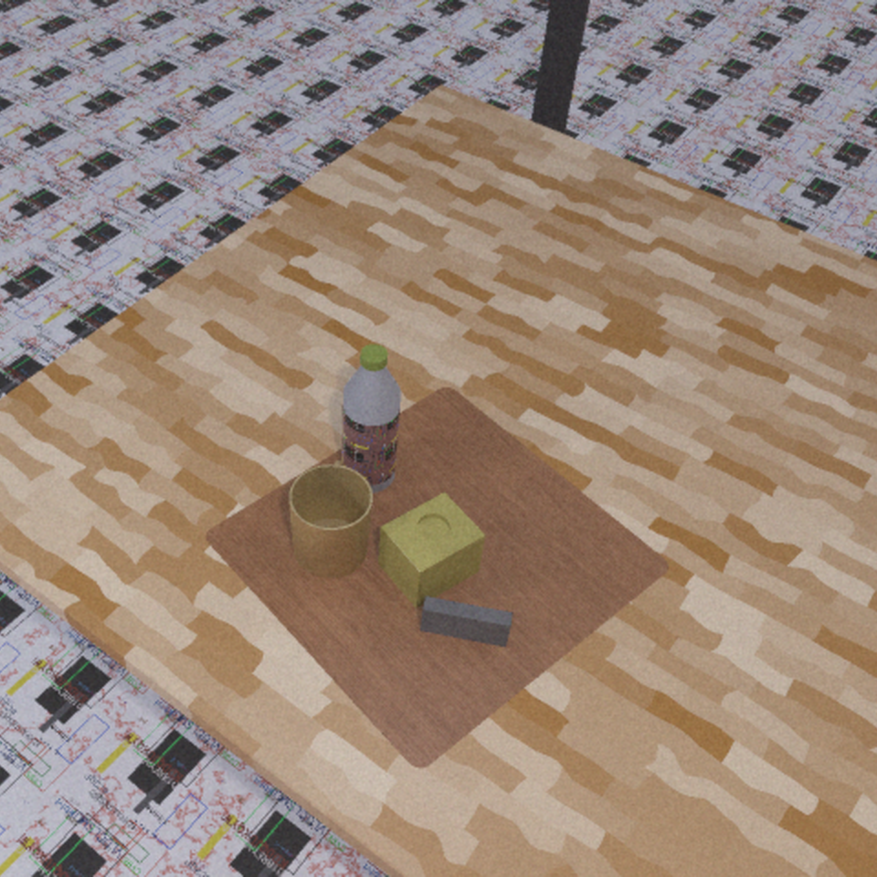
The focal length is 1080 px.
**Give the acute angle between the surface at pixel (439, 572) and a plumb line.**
1 degree.

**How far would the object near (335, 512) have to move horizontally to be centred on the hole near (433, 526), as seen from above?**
115 millimeters.

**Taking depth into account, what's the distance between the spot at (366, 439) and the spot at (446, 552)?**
165 millimeters.

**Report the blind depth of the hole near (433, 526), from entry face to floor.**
8 millimeters.

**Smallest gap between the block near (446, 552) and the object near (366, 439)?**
85 millimeters.

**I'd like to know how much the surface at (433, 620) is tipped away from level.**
89 degrees.

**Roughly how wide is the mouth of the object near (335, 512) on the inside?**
87 millimeters.

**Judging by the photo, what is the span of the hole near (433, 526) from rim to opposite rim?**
36 millimeters.

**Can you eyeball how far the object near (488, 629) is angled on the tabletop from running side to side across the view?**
9 degrees.

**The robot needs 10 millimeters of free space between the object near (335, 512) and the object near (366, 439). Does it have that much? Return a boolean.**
True

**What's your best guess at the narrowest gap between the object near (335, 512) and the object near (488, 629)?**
94 millimeters.

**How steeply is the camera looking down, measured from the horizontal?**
48 degrees.

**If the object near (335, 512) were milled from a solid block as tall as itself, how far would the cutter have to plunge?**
92 millimeters.

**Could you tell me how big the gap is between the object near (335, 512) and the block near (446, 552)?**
14 millimeters.

